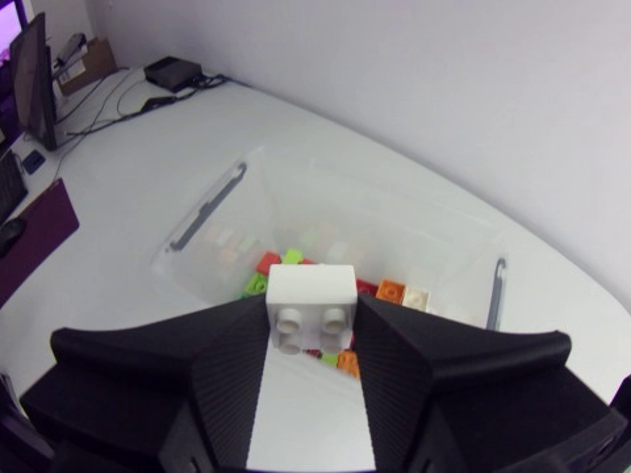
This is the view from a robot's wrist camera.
Input: Say whether the white duplo brick at pixel (310,294) sits closer to the lens than point (258,126) does.
Output: yes
Input: Say whether point (288,86) sits closer to the lens than the container at pixel (212,204) does.
Output: no
Input: Say whether point (224,101) sits closer to the lens than point (354,379) does.
Output: no
Input: Say whether point (255,192) sits closer to the lens than point (122,224) does.
Output: yes
Input: the depth at point (61,178) (centimetres)? Roughly is fine.
Output: 56
Input: What's the 3D distance the container at pixel (212,204) to the white duplo brick at pixel (310,294) (centimetres)? Roughly is fine.
Output: 21
Input: Please give distance of point (61,178) from point (288,86). Answer in centimetres. Roughly is fine.
Output: 65
